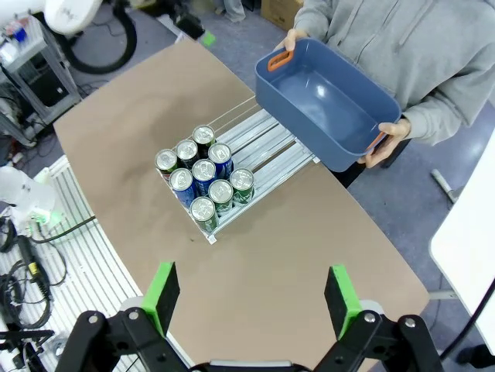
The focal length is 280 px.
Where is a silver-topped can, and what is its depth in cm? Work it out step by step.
Pixel: (241, 177)
Endpoints: (232, 186), (253, 186)
Size in pixels = 253 - 232 = 21 px
Real size ≈ 4.4 cm
Distance from the camera = focal length × real size / size in pixels = 280 × 4.4 / 21 = 58.7 cm
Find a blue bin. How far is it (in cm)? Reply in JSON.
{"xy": [319, 96], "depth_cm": 61.1}
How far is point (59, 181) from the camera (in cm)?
86.2
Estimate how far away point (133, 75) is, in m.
0.85
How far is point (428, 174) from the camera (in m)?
1.76
